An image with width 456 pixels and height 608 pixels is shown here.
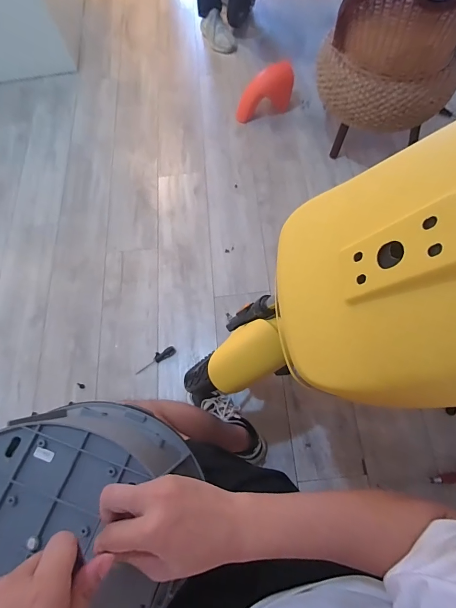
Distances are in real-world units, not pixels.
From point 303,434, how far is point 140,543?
78.6 centimetres

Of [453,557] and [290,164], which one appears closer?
[453,557]

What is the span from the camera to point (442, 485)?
0.855m

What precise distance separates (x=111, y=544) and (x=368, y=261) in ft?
1.132

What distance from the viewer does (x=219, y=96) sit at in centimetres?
157.7

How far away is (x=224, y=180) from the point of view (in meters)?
1.385

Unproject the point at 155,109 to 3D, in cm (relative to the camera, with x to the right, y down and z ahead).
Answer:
(-31.9, -87.1, 157.2)

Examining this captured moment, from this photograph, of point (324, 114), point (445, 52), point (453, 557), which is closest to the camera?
point (453, 557)

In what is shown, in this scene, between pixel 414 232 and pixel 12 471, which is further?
pixel 12 471

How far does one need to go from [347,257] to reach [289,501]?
0.871 feet

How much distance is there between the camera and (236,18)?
5.616 feet

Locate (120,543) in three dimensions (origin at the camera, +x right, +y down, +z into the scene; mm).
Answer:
(-88, 197, 262)

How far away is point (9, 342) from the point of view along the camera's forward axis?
3.746ft

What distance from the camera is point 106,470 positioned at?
33.7 cm

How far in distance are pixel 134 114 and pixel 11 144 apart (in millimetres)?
543

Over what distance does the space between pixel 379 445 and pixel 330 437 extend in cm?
13.9

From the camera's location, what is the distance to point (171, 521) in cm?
26.7

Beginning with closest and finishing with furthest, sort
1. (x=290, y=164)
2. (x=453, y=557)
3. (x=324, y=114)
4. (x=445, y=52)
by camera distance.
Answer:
1. (x=453, y=557)
2. (x=445, y=52)
3. (x=290, y=164)
4. (x=324, y=114)

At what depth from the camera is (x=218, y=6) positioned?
1.735 meters

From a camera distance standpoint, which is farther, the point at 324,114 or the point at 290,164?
the point at 324,114

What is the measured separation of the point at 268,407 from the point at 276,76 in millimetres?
1313

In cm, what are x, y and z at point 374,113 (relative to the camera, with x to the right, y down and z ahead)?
(50.1, -64.1, 113.0)

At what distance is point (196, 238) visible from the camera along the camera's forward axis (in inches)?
50.70
